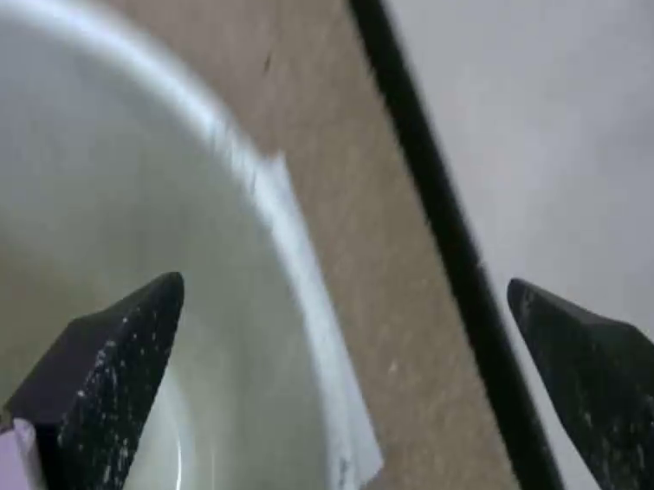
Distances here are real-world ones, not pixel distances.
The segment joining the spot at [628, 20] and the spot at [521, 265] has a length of 18.5cm.
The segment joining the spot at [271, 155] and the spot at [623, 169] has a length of 32.3cm.
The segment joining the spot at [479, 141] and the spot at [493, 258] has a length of 9.6cm.
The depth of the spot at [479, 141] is 44.3cm.
